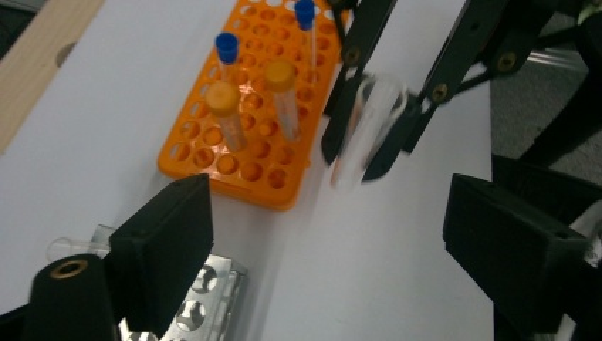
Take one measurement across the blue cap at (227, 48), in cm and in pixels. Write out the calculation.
True size ~ 2.0 cm
Edge pixels: (227, 33), (227, 63)
Size in the image = 63 - 33 = 30 px
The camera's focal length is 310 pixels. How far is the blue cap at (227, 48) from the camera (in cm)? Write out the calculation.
Distance from the camera = focal length * true size / size in the image = 310 * 2.0 / 30 = 20.7 cm
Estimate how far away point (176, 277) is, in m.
0.076
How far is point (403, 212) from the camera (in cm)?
30.4
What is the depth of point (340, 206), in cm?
30.4
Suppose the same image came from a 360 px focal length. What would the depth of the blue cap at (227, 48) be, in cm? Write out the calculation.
Distance from the camera = focal length * true size / size in the image = 360 * 2.0 / 30 = 24.0 cm
